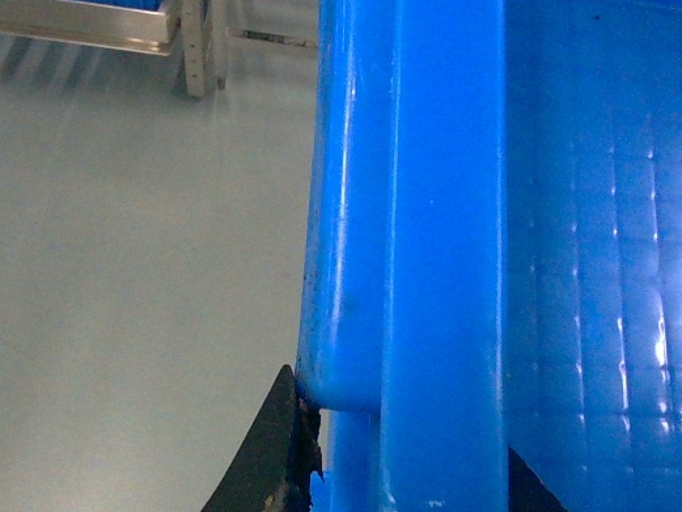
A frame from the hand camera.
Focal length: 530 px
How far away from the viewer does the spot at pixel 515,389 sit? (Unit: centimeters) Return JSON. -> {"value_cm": 22.8}
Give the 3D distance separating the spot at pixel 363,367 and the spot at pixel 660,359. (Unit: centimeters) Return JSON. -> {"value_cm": 22.6}
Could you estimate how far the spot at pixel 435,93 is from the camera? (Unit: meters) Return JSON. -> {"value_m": 0.069}
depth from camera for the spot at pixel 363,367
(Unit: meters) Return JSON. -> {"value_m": 0.068}
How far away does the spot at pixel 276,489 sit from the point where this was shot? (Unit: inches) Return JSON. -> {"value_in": 2.5}
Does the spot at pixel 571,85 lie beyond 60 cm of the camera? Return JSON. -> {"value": false}
